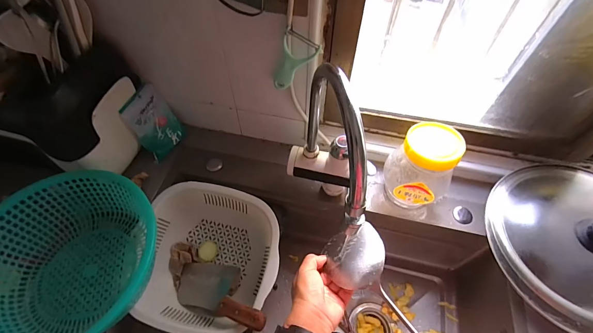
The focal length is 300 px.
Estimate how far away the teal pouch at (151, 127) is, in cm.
64.3
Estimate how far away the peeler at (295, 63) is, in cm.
49.6
